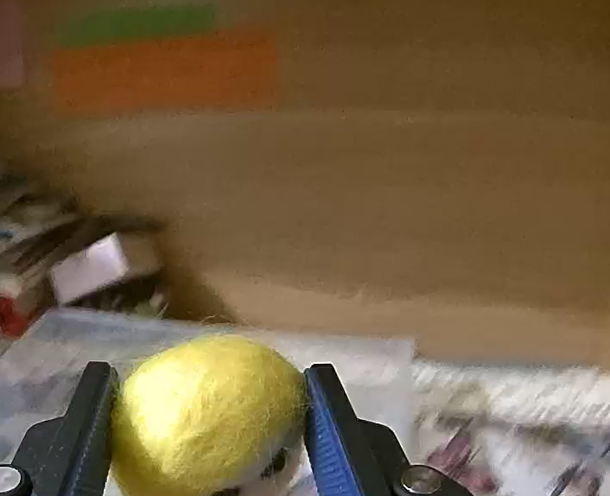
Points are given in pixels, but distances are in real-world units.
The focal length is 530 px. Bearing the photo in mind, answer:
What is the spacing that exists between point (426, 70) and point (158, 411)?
13.81 inches

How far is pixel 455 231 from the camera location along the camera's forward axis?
0.426 m

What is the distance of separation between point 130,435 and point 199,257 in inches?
15.07

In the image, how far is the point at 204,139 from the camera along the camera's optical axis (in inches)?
16.92

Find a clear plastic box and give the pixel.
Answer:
(65, 378)

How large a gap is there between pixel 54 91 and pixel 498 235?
0.406 m

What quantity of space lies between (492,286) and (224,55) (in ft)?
0.954

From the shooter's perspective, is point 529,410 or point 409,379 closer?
point 409,379

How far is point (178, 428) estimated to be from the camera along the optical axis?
94mm

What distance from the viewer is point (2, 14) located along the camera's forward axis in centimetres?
40.2

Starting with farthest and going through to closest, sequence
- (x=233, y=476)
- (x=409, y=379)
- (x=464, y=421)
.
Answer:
(x=464, y=421) → (x=409, y=379) → (x=233, y=476)

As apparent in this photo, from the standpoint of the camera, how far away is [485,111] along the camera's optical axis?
1.263 ft

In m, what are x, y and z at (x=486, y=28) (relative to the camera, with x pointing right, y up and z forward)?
(0.141, 0.160, 0.360)

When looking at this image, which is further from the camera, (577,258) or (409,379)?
(577,258)

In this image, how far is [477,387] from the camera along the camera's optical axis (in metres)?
0.377

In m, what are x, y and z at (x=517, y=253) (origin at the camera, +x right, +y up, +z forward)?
(0.179, -0.004, 0.423)

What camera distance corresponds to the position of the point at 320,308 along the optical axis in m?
0.471

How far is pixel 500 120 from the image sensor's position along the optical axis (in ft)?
1.265
